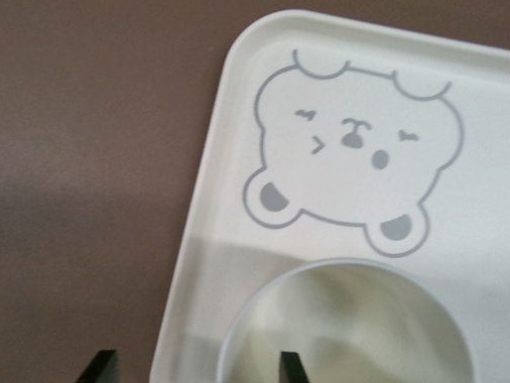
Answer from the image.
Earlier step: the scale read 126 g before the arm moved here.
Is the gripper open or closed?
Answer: Open
From this vantage point, how far off is the cream bear-face tray at (492, 118)? Reply in plain English.
Answer: The camera sees the cream bear-face tray at (492, 118) at a depth of 18.8 centimeters.
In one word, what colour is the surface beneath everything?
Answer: Brown
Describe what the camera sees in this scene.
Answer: A pale tray with a grey outline drawing of a bear's face, seen upside down, rests on a plain brown surface. A round, white, open-topped container sits at the bottom of the view, partly cut off by the edge. Two dark gripper tips show along the bottom edge.
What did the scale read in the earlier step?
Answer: 126 g
What is the depth gap between the gripper fingertips and the white cup at (349, 361), along the approach direction only? Reply in plain English.
Answer: The remaining forward travel before the fingers are even with the white cup at (349, 361) is 2.7 centimeters.
